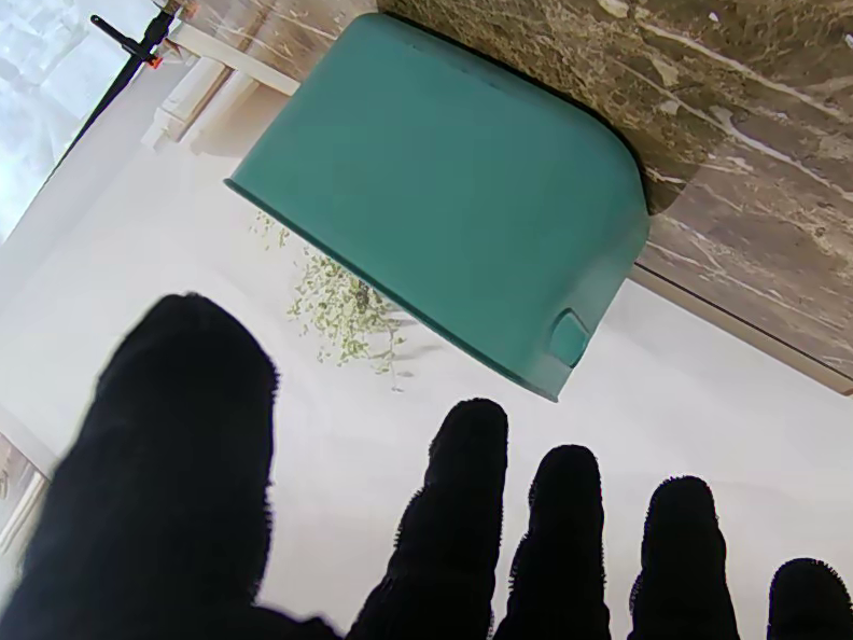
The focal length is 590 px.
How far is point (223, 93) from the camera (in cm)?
90.1
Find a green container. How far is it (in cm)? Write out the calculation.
Pixel: (459, 185)
Opposite edges: (387, 297), (532, 84)
Size in the image = √((532 - 387)² + (297 - 84)²) = 258 px
Real size ≈ 14.5 cm
Distance from the camera = focal length · real size / size in the image = 590 · 14.5 / 258 = 33.2 cm
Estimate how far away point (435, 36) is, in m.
0.35
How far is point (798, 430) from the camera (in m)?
0.56
